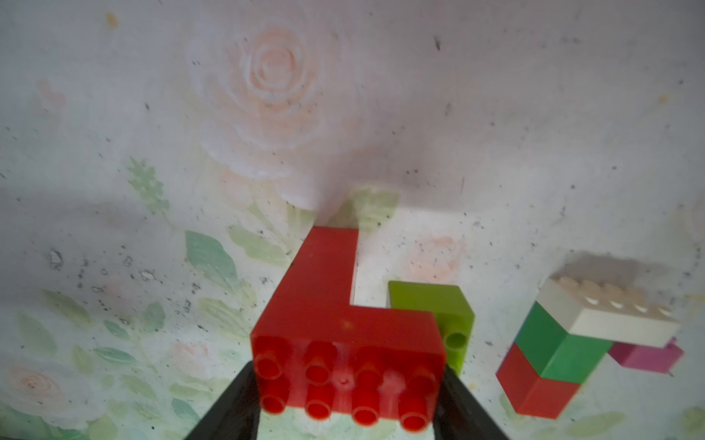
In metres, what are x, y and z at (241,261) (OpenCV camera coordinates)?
(-0.078, 0.022, 0.184)

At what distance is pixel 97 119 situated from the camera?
151 mm

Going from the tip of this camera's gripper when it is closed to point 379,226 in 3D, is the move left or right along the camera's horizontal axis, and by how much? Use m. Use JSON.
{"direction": "right", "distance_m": 0.022}

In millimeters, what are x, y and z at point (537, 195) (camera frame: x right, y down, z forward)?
(122, -21, 157)

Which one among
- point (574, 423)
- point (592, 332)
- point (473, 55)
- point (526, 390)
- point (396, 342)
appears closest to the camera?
point (396, 342)

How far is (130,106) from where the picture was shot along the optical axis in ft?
0.48

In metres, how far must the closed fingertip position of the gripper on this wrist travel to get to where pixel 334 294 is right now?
0.03

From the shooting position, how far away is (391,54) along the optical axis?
0.13 m

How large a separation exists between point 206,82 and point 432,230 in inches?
6.38

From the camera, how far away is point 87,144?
15.6cm

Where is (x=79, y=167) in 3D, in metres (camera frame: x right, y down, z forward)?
(-0.175, -0.039, 0.162)

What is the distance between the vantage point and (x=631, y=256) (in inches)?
6.70

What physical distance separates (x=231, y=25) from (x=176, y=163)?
0.08 m

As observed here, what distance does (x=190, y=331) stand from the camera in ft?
0.69

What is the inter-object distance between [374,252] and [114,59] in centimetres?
18.7

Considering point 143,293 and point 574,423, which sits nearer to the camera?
point 143,293

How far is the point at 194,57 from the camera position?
0.449 ft

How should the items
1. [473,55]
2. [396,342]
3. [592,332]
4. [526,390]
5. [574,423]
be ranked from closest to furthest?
1. [396,342]
2. [473,55]
3. [592,332]
4. [526,390]
5. [574,423]

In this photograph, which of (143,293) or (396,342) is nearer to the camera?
(396,342)

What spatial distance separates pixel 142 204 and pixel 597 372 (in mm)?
382

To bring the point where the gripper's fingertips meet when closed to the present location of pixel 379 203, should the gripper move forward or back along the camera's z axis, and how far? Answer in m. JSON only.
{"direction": "forward", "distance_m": 0.068}

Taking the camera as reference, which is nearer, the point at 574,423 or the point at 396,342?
the point at 396,342

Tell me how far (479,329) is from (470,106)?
15.7cm

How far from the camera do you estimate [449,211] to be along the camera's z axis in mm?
163

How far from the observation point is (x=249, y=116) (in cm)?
14.7

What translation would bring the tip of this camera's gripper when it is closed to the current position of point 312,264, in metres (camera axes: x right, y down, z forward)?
(-0.018, -0.034, 0.030)
